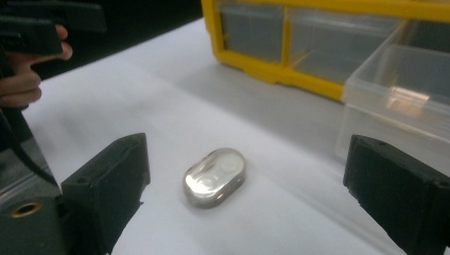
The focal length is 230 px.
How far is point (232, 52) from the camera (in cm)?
38.1
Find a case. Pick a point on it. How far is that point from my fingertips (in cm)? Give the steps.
Where the fingertips would meet: at (242, 140), depth: about 11.2 cm
Case: at (214, 176), depth: about 20.6 cm
Forward = object depth - fingertip depth = 20.6 - 11.2 = 9.4 cm
Right of the fingertips: about -1.7 cm
Down from the fingertips: about 3.8 cm
Straight-line distance = sqrt(forward^2 + right^2 + down^2) = sqrt(9.4^2 + (-1.7)^2 + 3.8^2) = 10.3 cm
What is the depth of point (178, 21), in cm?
57.8
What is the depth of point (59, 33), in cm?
23.4
